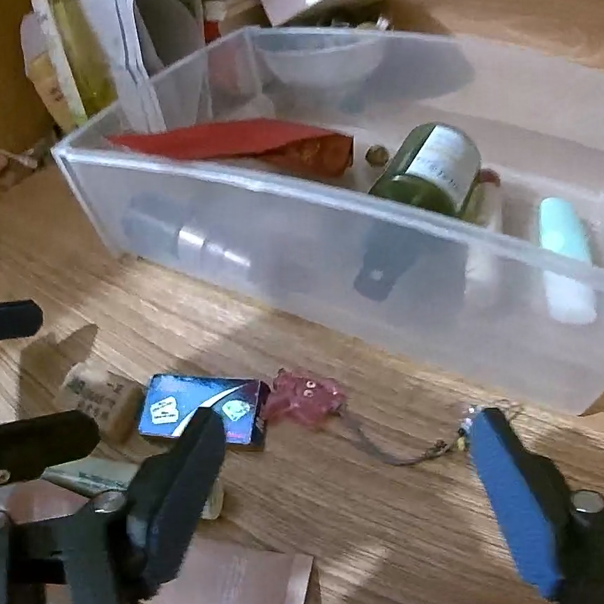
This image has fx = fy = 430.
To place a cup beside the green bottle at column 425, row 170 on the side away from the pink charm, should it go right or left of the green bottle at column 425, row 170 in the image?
right
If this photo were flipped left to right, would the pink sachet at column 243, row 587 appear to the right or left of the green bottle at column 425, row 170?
right
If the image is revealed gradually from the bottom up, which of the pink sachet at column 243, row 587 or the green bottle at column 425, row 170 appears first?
the pink sachet
